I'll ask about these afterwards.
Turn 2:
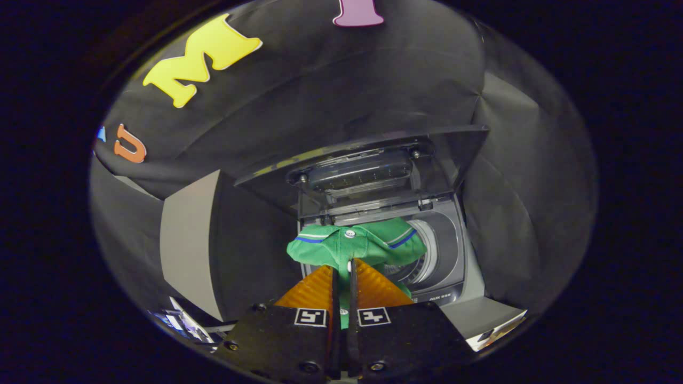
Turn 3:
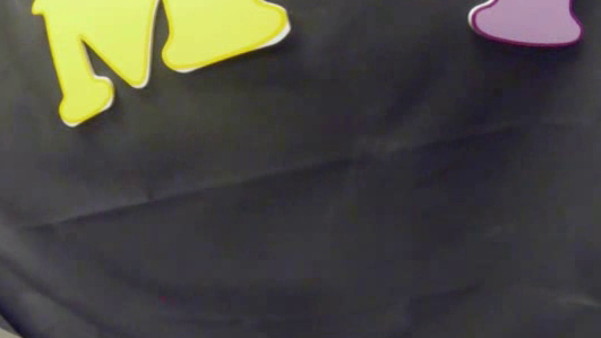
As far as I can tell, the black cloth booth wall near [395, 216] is 18.4 in from the camera.
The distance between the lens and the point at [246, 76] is 15.9 in.
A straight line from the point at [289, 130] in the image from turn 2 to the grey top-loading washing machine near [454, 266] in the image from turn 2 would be 28.4 in long.
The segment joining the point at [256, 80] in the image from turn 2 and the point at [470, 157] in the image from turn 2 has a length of 21.9 in.
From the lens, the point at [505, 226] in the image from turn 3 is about 17.0 in away.
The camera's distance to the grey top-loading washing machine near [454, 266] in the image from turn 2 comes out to 11.1 in.
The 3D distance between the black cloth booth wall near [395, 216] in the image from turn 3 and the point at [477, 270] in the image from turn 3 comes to 6.8 in.
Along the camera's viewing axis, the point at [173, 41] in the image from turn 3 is 14.9 in out.
